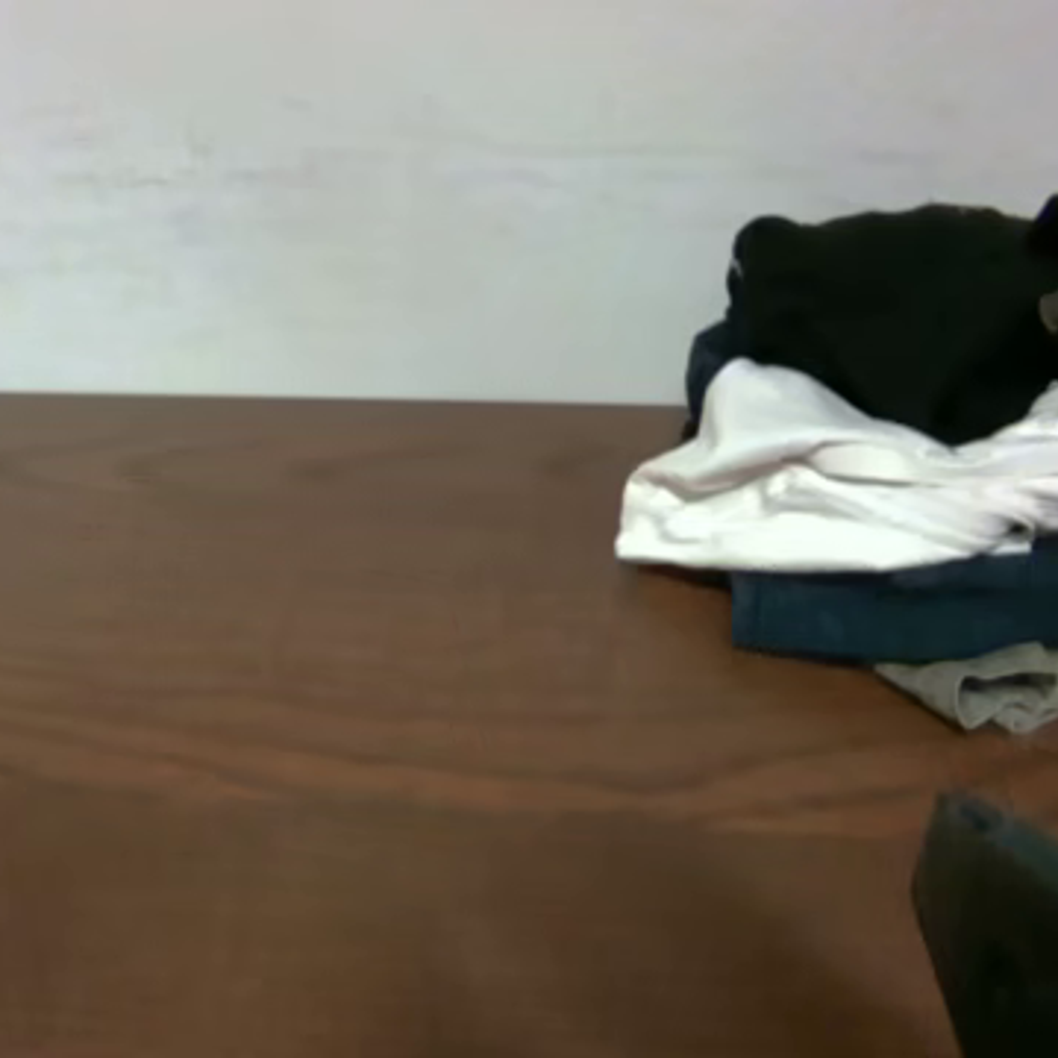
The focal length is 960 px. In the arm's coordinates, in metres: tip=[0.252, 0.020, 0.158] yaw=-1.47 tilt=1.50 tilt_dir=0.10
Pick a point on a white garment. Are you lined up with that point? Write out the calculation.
White garment: pixel (921, 486)
Spot straight below the gripper: below the picture
Offset right in the picture ≈ 0.180 m
Offset up in the picture ≈ 0.263 m
Picture right, in the arm's axes = (cos(yaw), sin(yaw)) = (cos(-1.47), sin(-1.47)) = (0.101, -0.995)
Picture up, in the arm's axes = (-sin(yaw), cos(yaw)) = (0.995, 0.101)
Move = offset right × picture right + offset up × picture up = 0.180 × (0.101, -0.995) + 0.263 × (0.995, 0.101) = (0.280, -0.153) m
New position = tip + move = (0.252, 0.020) + (0.280, -0.153) = (0.532, -0.133) m
Length of the move = √(0.280² + (-0.153)²) = 0.319 m
Lined up (within 0.02 m)? 0.319 ≥ 0.02, so no
